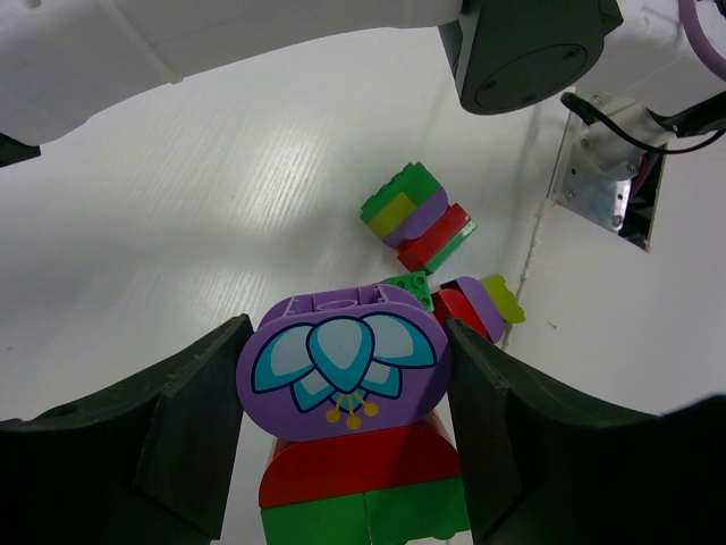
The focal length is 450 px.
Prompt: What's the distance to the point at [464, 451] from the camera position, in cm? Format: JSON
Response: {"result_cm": 11.7}

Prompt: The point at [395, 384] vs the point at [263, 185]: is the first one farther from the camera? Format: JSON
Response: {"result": false}

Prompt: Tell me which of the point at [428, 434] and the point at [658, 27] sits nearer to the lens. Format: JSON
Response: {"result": "point at [428, 434]"}

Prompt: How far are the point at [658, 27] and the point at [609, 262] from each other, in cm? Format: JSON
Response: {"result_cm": 26.8}

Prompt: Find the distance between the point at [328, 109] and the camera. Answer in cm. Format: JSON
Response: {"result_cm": 40.1}

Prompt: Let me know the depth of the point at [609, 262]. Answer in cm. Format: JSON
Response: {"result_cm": 45.0}

